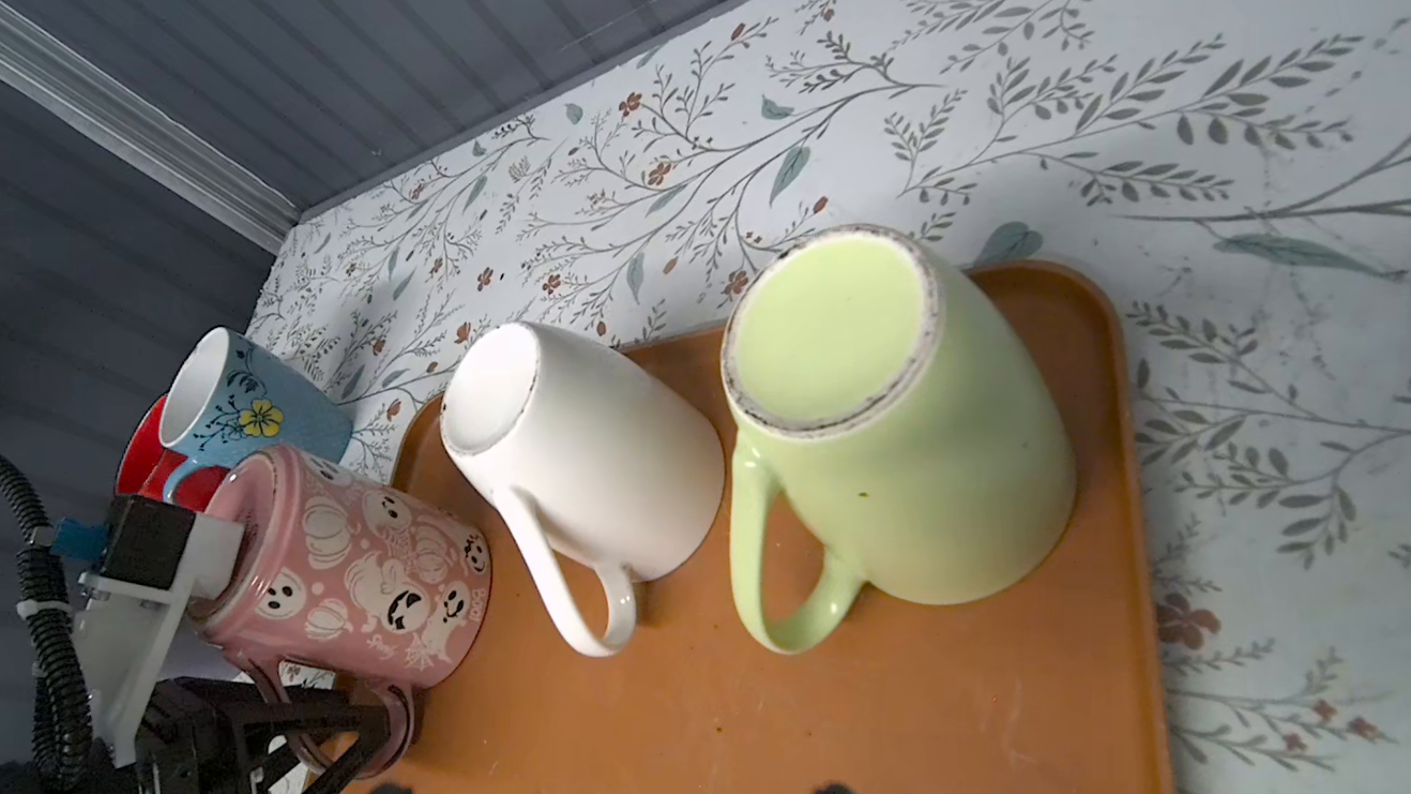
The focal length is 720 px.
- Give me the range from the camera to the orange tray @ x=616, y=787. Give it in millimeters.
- I'd estimate 283 mm.
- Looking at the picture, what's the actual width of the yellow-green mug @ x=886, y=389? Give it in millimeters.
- Best guess: 85 mm.
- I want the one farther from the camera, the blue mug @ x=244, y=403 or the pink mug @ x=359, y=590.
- Looks like the blue mug.
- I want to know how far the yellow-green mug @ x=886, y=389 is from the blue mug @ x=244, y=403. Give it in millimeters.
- Somewhere around 423 mm.
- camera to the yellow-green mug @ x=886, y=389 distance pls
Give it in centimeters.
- 16.2 cm from the camera.
